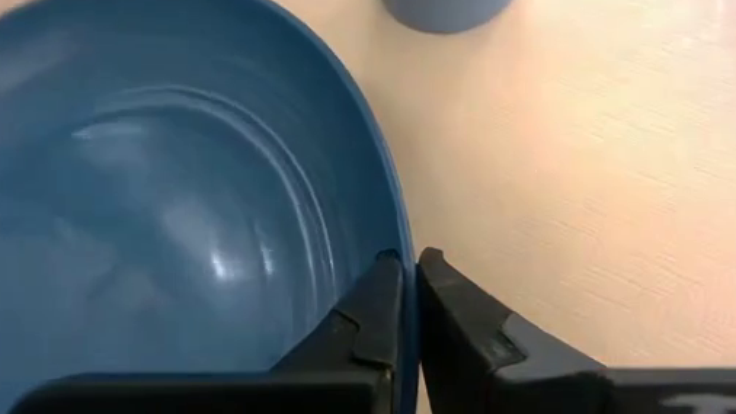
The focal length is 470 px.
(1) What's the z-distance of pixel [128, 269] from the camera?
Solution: around 16.1 cm
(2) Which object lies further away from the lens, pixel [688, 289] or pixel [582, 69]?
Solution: pixel [582, 69]
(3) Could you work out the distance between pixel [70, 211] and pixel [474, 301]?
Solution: around 15.4 cm
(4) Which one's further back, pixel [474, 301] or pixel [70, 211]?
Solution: pixel [70, 211]
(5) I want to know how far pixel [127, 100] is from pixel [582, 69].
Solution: around 16.9 cm
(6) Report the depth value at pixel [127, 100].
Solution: around 17.2 cm
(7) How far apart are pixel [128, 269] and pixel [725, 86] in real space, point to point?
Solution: around 21.4 cm
